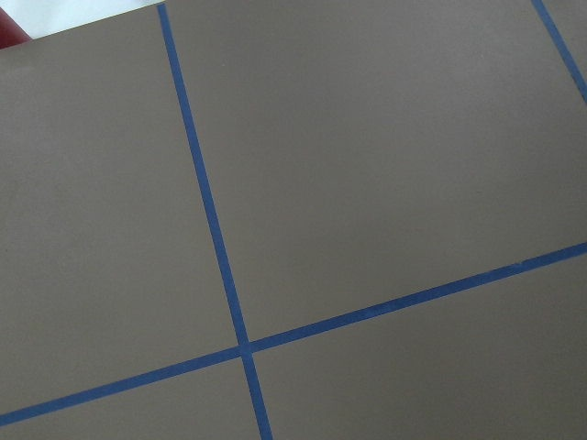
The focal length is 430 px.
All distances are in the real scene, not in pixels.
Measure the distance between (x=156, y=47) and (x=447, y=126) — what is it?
0.33 metres

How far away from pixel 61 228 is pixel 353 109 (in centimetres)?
32.3

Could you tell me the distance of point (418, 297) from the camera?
396 mm

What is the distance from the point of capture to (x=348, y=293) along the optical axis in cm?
40.2

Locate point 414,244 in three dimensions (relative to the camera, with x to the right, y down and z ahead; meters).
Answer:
(0.115, 0.021, 0.409)

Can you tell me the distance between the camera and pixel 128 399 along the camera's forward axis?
1.280 feet

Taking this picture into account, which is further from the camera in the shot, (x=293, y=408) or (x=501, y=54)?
(x=501, y=54)

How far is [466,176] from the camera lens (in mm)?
421

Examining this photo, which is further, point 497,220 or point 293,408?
point 497,220

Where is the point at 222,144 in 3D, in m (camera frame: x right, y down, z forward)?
(-0.075, -0.082, 0.445)

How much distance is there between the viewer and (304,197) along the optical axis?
1.398ft

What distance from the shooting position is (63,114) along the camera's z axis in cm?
46.4

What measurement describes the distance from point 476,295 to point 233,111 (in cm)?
30.3

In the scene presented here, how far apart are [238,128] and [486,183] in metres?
0.26

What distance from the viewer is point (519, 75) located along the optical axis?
0.44 metres

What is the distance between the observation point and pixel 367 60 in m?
0.46

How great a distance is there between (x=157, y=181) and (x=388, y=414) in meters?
0.31

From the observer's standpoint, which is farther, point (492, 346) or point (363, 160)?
point (363, 160)

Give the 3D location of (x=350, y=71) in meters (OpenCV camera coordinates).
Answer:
(0.061, -0.162, 0.457)

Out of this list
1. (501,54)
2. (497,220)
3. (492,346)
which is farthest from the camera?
(501,54)

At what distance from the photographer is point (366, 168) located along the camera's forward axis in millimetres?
430

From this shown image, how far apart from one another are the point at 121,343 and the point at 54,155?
21.3cm

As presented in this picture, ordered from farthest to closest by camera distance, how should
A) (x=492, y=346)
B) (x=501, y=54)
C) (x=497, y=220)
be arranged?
(x=501, y=54) → (x=497, y=220) → (x=492, y=346)
